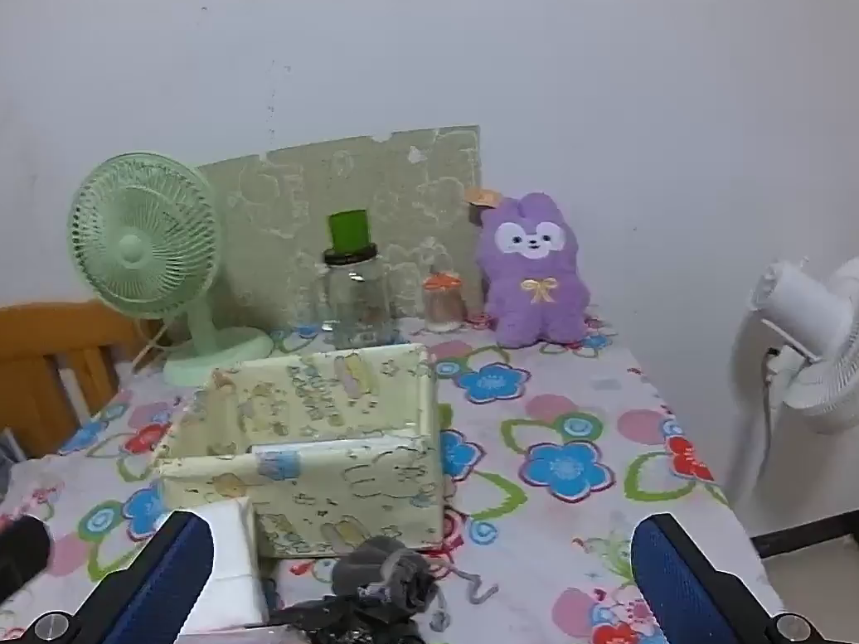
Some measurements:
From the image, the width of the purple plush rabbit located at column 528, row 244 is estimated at 117 millimetres.
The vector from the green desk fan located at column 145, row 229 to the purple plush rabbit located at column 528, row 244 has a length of 473 millimetres.
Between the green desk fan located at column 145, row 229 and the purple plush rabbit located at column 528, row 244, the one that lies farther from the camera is the purple plush rabbit.
